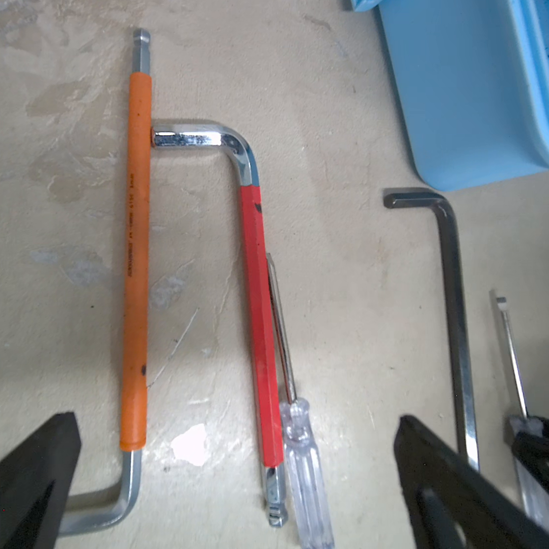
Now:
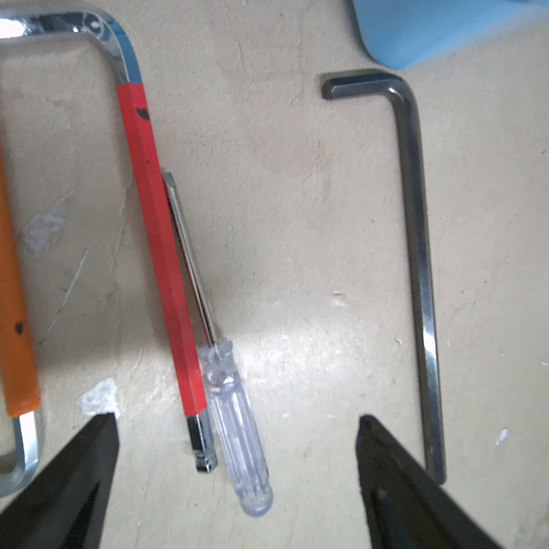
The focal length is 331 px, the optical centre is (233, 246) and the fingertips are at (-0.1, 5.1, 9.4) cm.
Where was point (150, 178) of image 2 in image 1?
[258, 255]
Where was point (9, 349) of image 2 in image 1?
[133, 388]
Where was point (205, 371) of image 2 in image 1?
[285, 425]
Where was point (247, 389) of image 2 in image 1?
[313, 448]
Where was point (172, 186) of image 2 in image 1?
[271, 263]
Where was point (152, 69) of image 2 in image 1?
[262, 174]
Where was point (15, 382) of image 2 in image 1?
[134, 419]
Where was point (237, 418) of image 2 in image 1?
[313, 473]
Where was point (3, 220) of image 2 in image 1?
[145, 279]
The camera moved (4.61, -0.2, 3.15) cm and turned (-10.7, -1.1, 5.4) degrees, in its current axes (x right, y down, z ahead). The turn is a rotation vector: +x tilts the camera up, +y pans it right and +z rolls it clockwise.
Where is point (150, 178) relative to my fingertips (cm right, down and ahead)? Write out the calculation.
Match in image 1: (258, 255)
Lens distortion: small
Without the rotation = (258, 255) rotated by (10.7, 1.1, -5.4) degrees = (263, 190)
Disparity in x = 263 - 150 = 113 px
Pixels from centre = 263 - 233 = 30 px
Depth = (focal length × move right - pixels from centre × move ahead) / disparity = (331 × 4.61 - 30 × 3.15) / 113 = (1525.91 - 94.5) / 113 = 1431.41 / 113 = 12.7 cm
Right of the camera ≈ -3.2 cm
Down from the camera ≈ -2.4 cm
From the fingertips = (right, down, depth) - fingertips = (-3.2, -2.4, 12.7) - (-0.1, 5.1, 9.4) = (-3.1, -7.5, 3.3) cm
Is that point where the fingertips would close? no
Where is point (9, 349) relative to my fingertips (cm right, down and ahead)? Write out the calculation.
Match in image 1: (133, 388)
Lens distortion: small
Without the rotation = (133, 388) rotated by (10.7, 1.1, -5.4) degrees = (156, 327)
Disparity in x = 156 - 9 = 147 px
Pixels from centre = 156 - 233 = -77 px
Depth = (focal length × move right - pixels from centre × move ahead) / disparity = (331 × 4.61 - (-77) × 3.15) / 147 = (1525.91 - (-242.55)) / 147 = 1768.46 / 147 = 12.0 cm
Right of the camera ≈ -8.1 cm
Down from the camera ≈ 3.5 cm
From the fingertips = (right, down, depth) - fingertips = (-8.1, 3.5, 12.0) - (-0.1, 5.1, 9.4) = (-8.0, -1.6, 2.6) cm
Is that point where the fingertips would close? no
